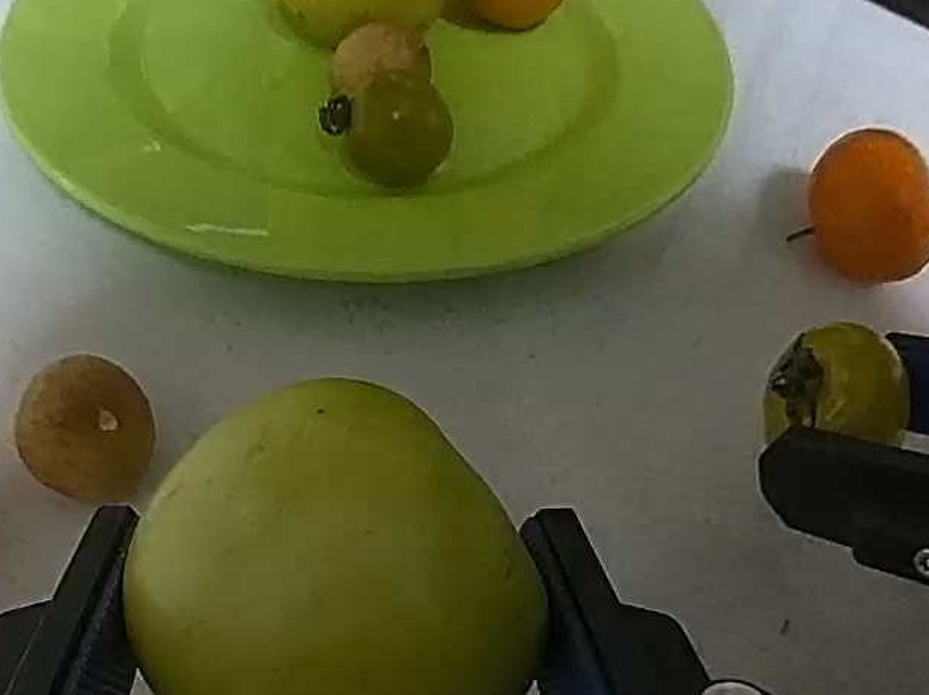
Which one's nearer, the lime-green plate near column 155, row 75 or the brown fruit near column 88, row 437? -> brown fruit
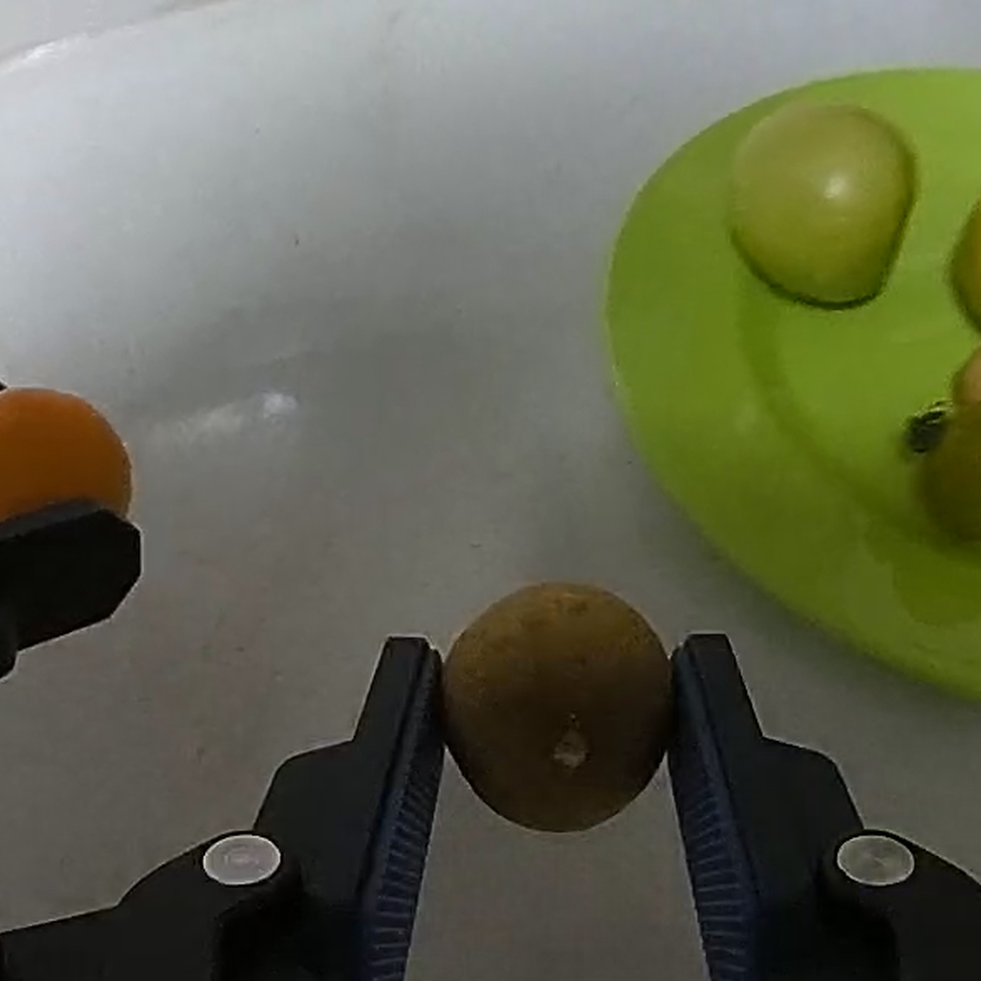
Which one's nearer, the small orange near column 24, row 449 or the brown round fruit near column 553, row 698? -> brown round fruit
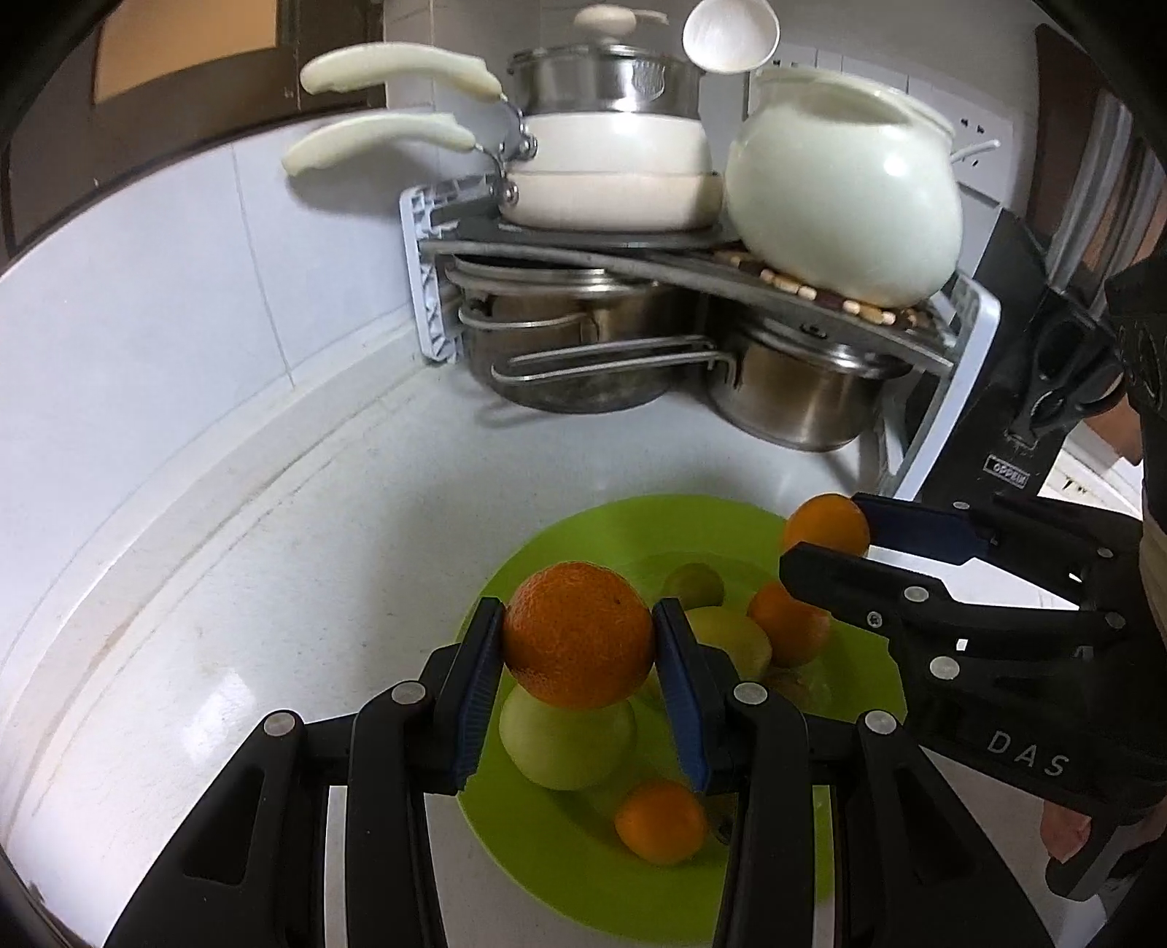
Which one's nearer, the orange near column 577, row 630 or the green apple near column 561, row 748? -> orange
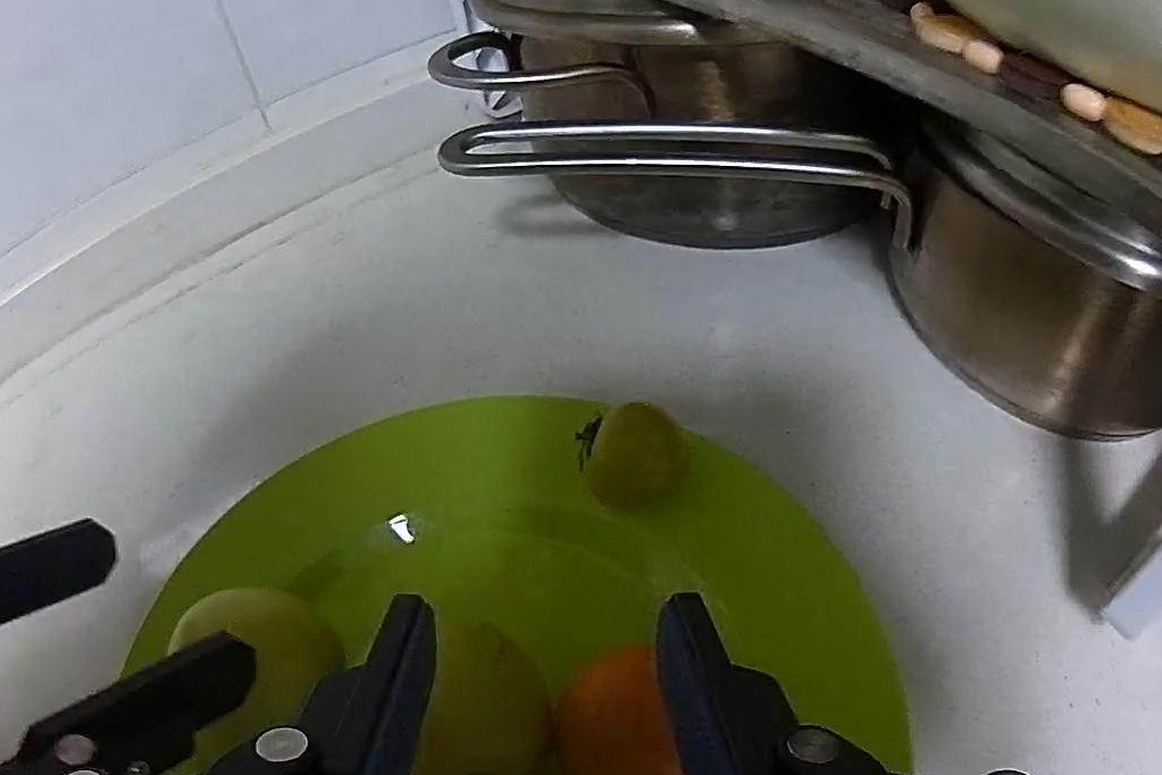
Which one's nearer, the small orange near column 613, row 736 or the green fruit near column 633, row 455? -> small orange
